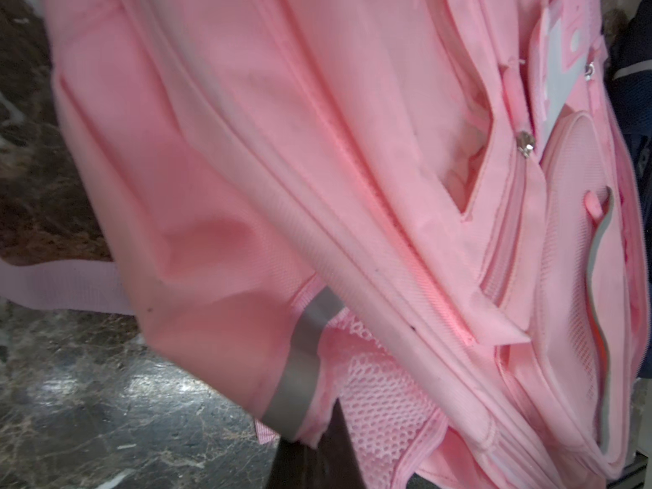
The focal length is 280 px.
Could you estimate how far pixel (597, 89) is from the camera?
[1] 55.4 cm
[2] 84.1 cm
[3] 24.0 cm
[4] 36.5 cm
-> [3]
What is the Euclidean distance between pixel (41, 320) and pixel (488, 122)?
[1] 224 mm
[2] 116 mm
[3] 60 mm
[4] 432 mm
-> [1]
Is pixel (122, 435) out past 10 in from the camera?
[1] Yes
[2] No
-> [2]
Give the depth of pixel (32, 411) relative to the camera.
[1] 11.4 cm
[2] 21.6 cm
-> [1]
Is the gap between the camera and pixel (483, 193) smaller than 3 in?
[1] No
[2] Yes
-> [1]
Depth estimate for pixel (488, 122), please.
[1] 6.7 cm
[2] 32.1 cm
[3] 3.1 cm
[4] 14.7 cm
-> [4]
